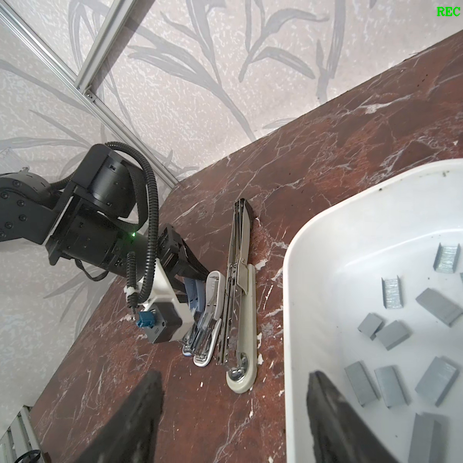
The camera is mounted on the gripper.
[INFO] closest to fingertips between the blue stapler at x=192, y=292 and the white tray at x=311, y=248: The white tray
